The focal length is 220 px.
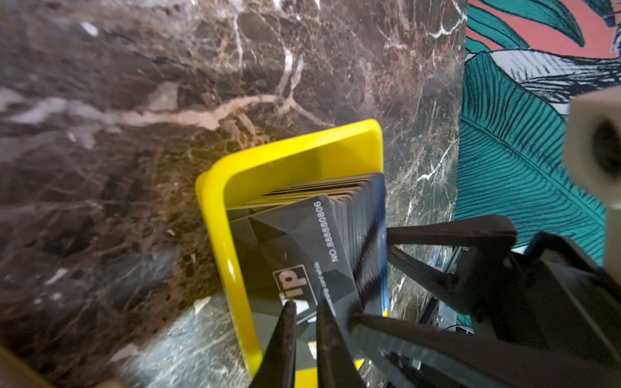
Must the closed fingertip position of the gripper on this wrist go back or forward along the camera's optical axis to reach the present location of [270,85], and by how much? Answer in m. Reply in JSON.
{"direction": "forward", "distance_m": 0.019}

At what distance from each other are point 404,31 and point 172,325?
270 millimetres

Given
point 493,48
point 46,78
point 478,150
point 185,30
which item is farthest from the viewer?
point 478,150

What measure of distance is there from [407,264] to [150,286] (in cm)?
14.8

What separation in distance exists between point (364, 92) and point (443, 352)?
157 millimetres

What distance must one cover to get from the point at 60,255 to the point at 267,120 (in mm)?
91

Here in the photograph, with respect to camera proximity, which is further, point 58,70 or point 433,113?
point 433,113

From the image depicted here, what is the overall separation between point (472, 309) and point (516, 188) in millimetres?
426

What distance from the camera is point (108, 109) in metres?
0.07

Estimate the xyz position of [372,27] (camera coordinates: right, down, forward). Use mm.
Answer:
(54, -116, 170)

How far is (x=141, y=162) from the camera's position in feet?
0.26

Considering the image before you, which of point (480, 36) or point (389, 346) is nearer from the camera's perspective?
point (389, 346)

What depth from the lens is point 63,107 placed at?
6.5cm

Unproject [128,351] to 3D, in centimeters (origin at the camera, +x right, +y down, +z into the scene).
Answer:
(-6.7, 5.9, 8.3)

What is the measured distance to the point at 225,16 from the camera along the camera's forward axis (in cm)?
9.3

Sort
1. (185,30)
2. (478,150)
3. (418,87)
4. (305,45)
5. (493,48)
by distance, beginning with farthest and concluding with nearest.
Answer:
(478,150) → (493,48) → (418,87) → (305,45) → (185,30)

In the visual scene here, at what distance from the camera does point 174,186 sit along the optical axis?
0.09 metres

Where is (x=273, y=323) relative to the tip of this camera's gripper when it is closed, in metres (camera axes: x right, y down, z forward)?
(-0.013, 0.008, 0.006)

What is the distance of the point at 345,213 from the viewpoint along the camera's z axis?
3.77 inches

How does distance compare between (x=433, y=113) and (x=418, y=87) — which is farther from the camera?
(x=433, y=113)

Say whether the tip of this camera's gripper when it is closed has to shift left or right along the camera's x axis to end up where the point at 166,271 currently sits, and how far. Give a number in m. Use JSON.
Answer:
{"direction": "left", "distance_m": 0.055}

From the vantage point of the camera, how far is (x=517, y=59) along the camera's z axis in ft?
1.23

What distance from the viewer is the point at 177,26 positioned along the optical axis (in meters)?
0.08

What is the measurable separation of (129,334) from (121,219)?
0.138 feet

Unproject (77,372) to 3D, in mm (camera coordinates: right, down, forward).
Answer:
(-77, 59, 74)

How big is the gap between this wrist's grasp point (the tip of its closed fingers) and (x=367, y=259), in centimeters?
4.2

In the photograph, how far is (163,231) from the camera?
8.7 cm
